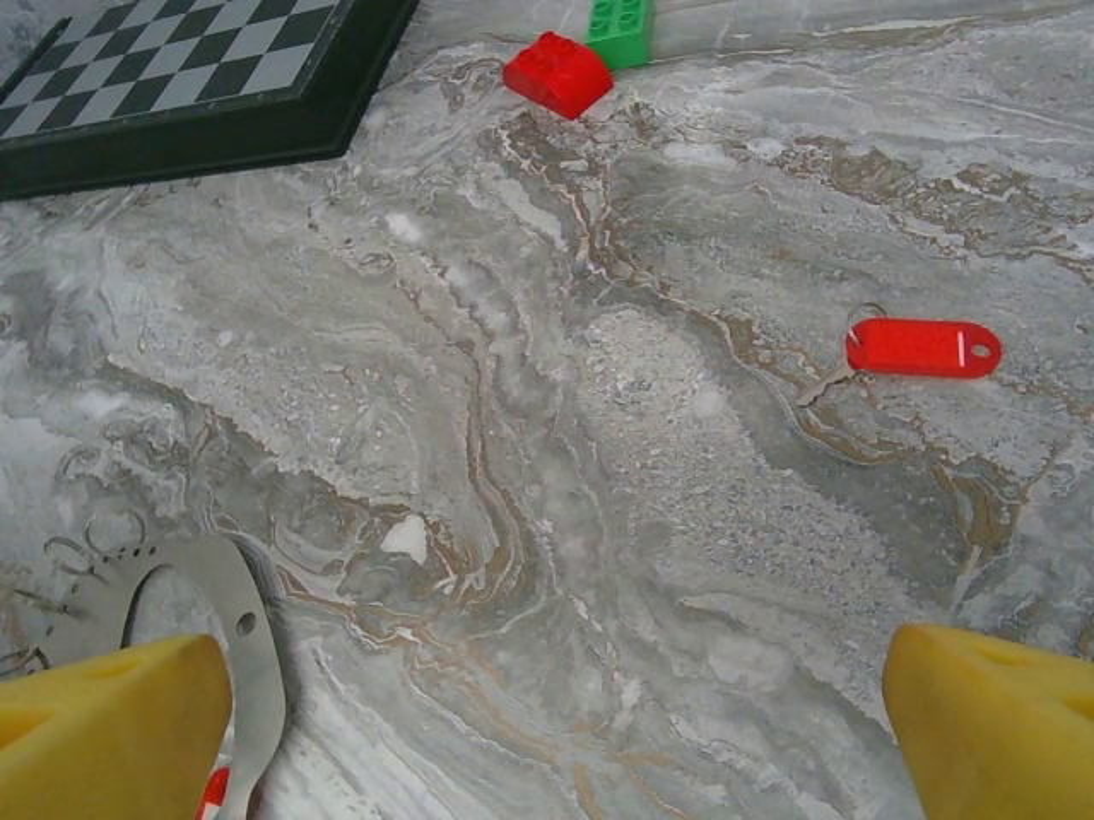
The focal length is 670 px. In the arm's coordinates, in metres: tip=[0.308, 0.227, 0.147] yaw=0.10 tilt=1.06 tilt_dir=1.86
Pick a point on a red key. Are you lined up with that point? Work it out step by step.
Red key: at (882, 345)
Spot straight below the gripper: (696, 758)
Offset right in the picture ≈ 0.084 m
Offset up in the picture ≈ 0.124 m
Picture right, in the arm's axes = (cos(yaw), sin(yaw)) = (cos(0.10), sin(0.10)) = (0.995, 0.100)
Picture up, in the arm's axes = (-sin(yaw), cos(yaw)) = (-0.100, 0.995)
Move = offset right · picture right + offset up · picture up = 0.084 · (0.995, 0.100) + 0.124 · (-0.100, 0.995) = (0.071, 0.132) m
Target = tip + move = (0.308, 0.227) + (0.071, 0.132) = (0.379, 0.359) m
Length of the move = √(0.071² + 0.132²) = 0.150 m
Lined up (within 0.02 m)? 0.150 ≥ 0.02, so no
